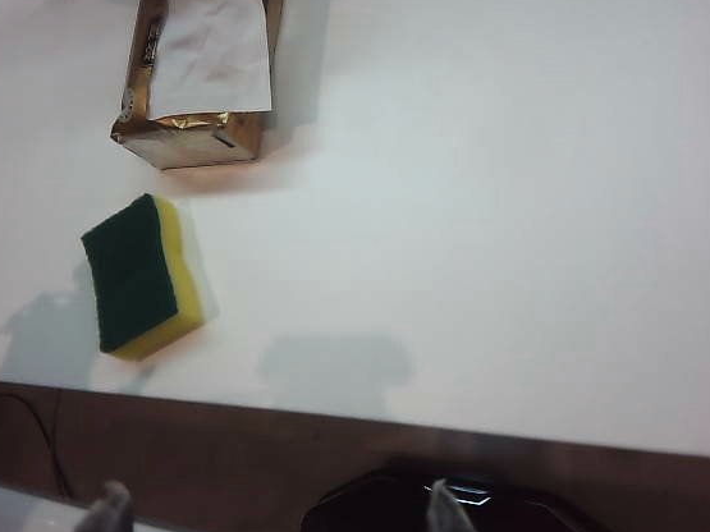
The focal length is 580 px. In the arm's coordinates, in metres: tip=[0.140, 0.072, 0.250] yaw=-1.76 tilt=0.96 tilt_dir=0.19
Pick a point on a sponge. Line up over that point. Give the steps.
Sponge: pixel (142, 276)
Going straight down, the gripper lands at: (628, 471)
Error right in the image ≈ -0.253 m
Error up in the image ≈ 0.124 m
Image right, in the arm's axes = (cos(yaw), sin(yaw)) = (cos(-1.76), sin(-1.76)) = (-0.188, -0.982)
Image up, in the arm's axes = (-sin(yaw), cos(yaw)) = (0.982, -0.188)
Move = error right × image right + error up × image up = -0.253 × (-0.188, -0.982) + 0.124 × (0.982, -0.188) = (0.169, 0.225) m
Target = tip + move = (0.140, 0.072) + (0.169, 0.225) = (0.309, 0.297) m
Distance to move = √(0.169² + 0.225²) = 0.281 m
Already lined up (within 0.02 m)? 0.281 ≥ 0.02, so no
